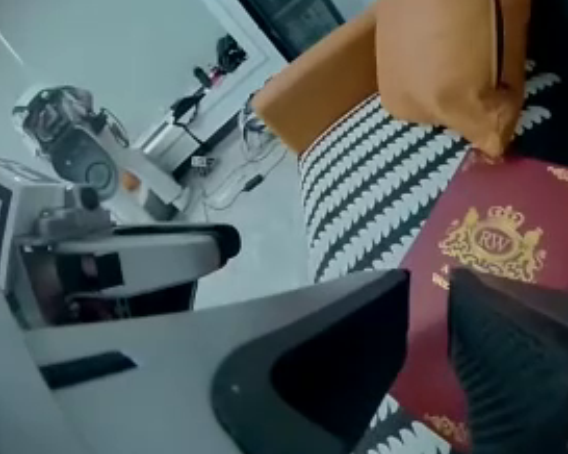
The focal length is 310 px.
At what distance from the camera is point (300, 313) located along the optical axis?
0.090 metres

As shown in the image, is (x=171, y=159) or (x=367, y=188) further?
(x=171, y=159)

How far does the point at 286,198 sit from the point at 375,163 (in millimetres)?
1005

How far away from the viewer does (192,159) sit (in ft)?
9.209

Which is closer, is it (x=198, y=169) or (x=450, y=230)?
(x=450, y=230)

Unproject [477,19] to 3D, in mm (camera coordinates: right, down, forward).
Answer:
(191, -214, 238)

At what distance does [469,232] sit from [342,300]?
9.69 inches

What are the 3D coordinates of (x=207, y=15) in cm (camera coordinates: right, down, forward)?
(-74.1, -158.1, 229.3)

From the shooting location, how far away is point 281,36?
163.1cm

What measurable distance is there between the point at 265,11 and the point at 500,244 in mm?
1773

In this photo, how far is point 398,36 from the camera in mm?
352

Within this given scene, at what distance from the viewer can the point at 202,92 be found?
262.9cm

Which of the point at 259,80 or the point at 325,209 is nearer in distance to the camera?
the point at 325,209

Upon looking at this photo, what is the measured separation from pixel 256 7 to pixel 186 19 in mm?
1119

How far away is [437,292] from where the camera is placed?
0.284 metres

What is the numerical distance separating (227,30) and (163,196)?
4.377 feet

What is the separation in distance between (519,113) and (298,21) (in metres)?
1.646

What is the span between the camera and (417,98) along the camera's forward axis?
328 mm

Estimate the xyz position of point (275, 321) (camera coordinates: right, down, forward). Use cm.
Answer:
(-0.3, 2.4, 8.7)

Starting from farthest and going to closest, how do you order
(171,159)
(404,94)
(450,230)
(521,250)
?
(171,159)
(404,94)
(450,230)
(521,250)

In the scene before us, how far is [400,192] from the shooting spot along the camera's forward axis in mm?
458

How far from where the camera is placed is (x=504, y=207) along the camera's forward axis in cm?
26.0

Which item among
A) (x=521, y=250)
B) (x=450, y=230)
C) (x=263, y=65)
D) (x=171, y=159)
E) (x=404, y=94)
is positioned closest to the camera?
(x=521, y=250)
